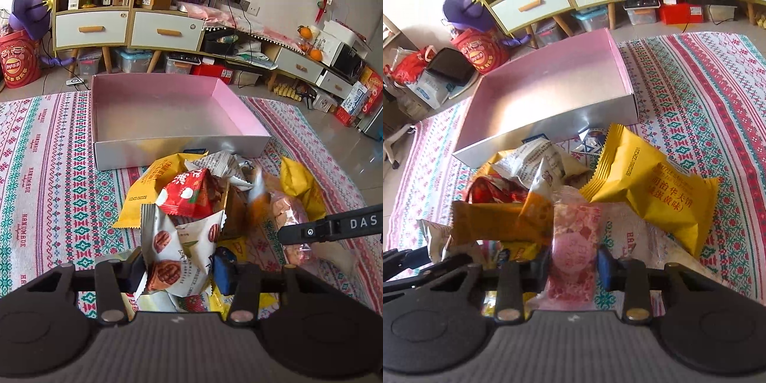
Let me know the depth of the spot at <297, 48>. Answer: 1139 mm
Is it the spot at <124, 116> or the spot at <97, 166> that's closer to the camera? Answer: the spot at <97, 166>
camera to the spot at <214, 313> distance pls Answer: 61 mm
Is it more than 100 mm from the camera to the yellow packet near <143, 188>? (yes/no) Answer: yes
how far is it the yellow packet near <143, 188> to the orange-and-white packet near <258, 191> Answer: 119 mm
